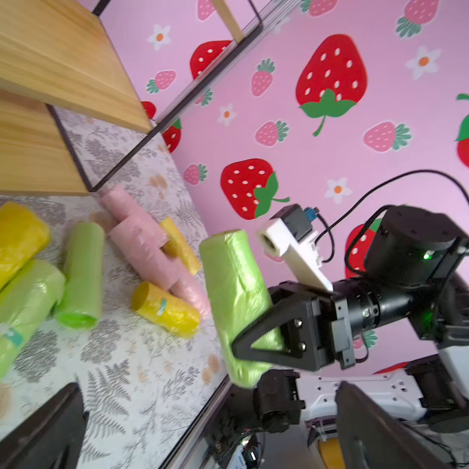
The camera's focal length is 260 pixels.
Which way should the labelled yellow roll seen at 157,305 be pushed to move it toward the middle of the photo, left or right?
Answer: right
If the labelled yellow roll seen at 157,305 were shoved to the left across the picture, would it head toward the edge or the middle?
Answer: the edge
